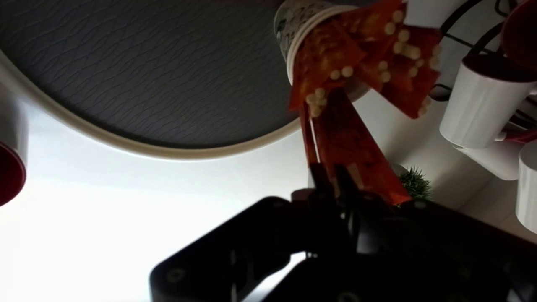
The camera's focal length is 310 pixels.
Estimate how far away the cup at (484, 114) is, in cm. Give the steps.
True size ≈ 12.4 cm
Edge pixels: (473, 148), (504, 58)
Size in the image = √((504 − 473)² + (148 − 58)²) = 95 px
Depth = focal length × true size ÷ size in the image = 310 × 12.4 ÷ 95 = 40.5 cm
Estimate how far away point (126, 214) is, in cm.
46.3
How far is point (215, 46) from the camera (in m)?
0.337
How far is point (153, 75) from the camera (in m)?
0.332
